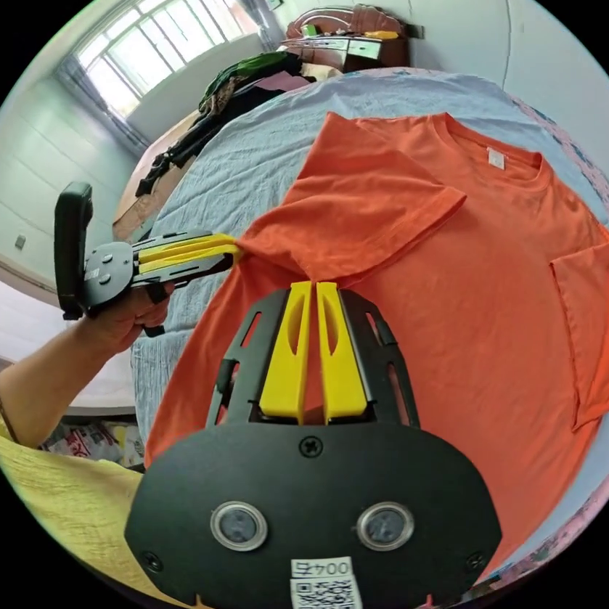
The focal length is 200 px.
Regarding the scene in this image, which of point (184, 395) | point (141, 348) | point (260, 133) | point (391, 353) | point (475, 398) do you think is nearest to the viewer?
point (391, 353)

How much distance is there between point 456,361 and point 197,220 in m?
0.373

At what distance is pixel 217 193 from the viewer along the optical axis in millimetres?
284

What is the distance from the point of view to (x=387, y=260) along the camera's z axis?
0.170 m

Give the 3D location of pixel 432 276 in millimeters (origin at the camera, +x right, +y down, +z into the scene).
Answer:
(112, -24, 154)

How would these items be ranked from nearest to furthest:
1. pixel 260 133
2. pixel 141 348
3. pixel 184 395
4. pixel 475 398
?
pixel 475 398, pixel 184 395, pixel 141 348, pixel 260 133

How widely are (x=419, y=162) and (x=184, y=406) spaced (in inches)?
15.70

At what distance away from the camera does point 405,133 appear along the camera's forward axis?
19.9cm

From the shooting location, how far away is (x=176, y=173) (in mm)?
921

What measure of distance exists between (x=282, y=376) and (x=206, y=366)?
0.167 m

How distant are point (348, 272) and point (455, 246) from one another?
0.107 m

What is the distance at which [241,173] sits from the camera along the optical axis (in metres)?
0.279

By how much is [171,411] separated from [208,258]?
0.633 feet

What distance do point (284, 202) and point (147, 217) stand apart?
142.1cm

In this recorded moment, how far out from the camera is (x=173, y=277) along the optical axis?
0.511 feet

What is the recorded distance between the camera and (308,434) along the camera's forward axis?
0.162ft

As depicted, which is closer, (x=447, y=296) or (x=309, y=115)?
(x=447, y=296)

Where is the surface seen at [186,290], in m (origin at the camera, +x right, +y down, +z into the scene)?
(-0.158, -0.017, 0.246)

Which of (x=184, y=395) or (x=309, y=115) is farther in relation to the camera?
(x=309, y=115)

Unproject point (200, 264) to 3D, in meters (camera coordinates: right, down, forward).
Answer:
(-0.093, -0.035, 0.167)

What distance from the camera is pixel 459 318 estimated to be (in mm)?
140

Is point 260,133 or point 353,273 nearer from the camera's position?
point 353,273

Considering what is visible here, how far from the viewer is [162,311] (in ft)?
0.626
